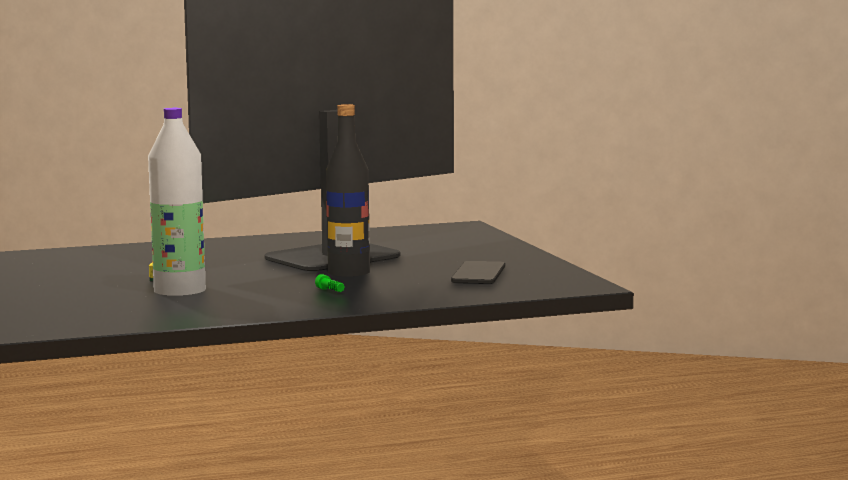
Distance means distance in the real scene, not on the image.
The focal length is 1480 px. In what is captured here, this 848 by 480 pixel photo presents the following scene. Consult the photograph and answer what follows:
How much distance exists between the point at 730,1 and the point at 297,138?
2.375 metres

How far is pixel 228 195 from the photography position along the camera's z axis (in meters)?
2.642

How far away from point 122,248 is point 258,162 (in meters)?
0.415

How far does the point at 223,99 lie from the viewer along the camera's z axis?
2.608 m

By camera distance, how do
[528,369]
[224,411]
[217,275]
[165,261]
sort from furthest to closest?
1. [528,369]
2. [224,411]
3. [217,275]
4. [165,261]

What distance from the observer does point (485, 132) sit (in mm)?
4965

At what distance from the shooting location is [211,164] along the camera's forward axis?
8.567ft

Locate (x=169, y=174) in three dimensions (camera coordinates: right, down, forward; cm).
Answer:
(-42.2, -10.9, 246.1)

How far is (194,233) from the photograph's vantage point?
2495 mm

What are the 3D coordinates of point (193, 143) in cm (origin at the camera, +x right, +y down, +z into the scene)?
(-38.7, -16.2, 249.2)

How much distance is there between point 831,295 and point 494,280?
2503mm

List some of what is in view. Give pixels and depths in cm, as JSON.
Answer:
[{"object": "phone", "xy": [478, 272], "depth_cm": 262.3}, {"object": "monitor", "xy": [295, 90], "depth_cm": 270.0}]

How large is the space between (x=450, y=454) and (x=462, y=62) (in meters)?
1.534

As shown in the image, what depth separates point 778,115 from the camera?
4.712 meters

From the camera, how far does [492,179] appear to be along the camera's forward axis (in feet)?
16.365

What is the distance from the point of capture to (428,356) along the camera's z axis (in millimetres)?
4922

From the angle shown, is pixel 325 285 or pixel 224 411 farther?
pixel 224 411

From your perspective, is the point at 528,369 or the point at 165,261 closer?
the point at 165,261
